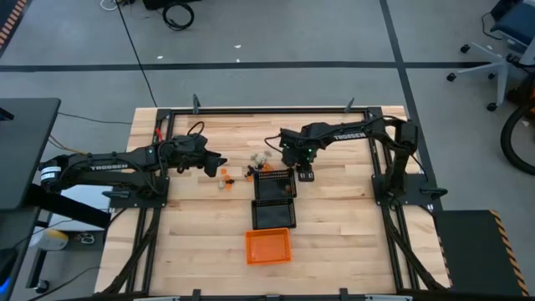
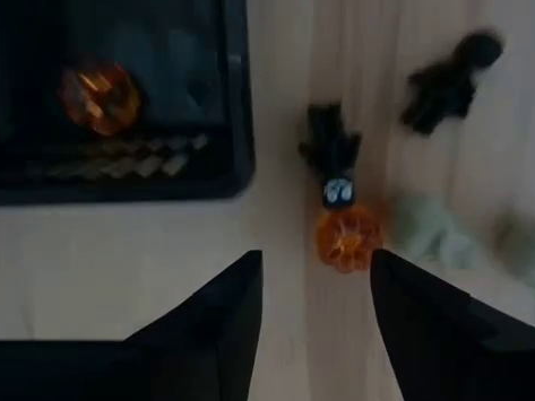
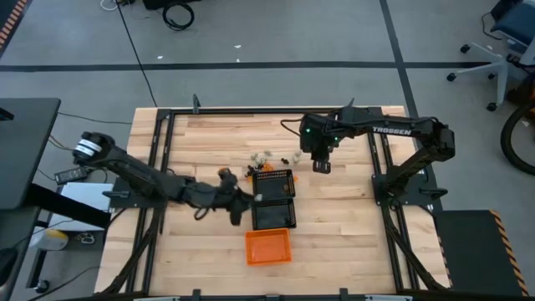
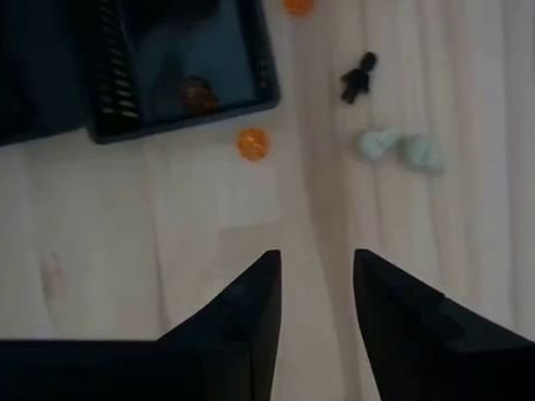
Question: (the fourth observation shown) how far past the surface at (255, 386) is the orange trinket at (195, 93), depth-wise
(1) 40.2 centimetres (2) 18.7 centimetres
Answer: (2) 18.7 centimetres

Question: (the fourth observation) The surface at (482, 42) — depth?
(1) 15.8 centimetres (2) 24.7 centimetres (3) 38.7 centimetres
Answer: (2) 24.7 centimetres

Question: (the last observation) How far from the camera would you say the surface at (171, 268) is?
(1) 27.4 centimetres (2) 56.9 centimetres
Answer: (1) 27.4 centimetres

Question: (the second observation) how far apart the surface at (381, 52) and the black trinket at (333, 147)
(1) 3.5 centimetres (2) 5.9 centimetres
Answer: (1) 3.5 centimetres

